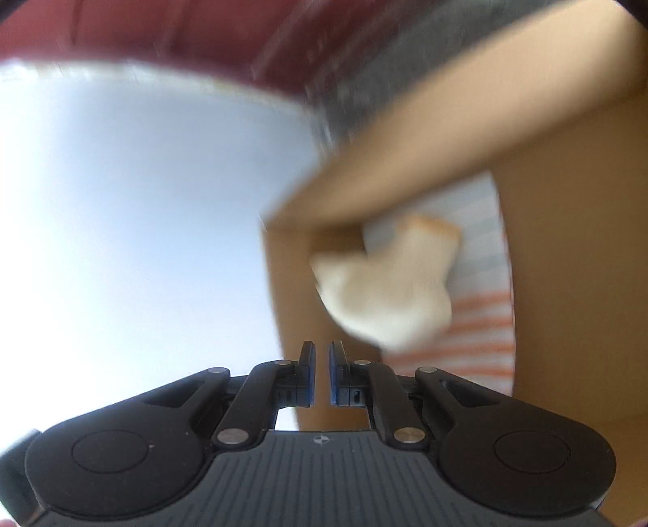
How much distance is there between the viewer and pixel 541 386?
186 mm

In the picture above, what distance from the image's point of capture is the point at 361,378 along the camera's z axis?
93 millimetres

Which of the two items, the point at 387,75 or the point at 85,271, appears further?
the point at 387,75

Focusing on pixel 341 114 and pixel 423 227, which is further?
pixel 341 114

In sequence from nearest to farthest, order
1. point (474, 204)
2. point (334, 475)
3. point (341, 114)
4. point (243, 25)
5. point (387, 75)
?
1. point (334, 475)
2. point (474, 204)
3. point (243, 25)
4. point (387, 75)
5. point (341, 114)

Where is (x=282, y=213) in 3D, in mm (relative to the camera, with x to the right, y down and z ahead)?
(-33, -55, 256)

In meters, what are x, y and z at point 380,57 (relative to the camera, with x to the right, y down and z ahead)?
(0.202, -0.751, 0.819)

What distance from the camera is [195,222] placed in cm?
73.2

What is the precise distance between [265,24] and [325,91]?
394 mm

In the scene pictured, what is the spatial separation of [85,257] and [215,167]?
0.447 metres

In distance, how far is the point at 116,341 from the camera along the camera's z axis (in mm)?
551

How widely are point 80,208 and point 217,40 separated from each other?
64.3 cm

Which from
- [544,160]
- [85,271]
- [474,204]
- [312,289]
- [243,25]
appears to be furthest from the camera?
[243,25]

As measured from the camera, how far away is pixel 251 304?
76.7cm

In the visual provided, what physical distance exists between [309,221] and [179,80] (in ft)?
3.016

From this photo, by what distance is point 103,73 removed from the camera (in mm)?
609

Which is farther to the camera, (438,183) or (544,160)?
(438,183)

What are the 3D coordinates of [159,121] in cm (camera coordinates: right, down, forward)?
(-48.4, -46.7, 72.4)

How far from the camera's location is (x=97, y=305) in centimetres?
54.4

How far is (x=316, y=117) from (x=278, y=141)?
10.40 inches

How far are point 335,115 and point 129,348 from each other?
101.9 cm

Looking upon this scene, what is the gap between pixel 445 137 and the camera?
173 millimetres

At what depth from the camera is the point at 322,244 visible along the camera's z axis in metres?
0.296
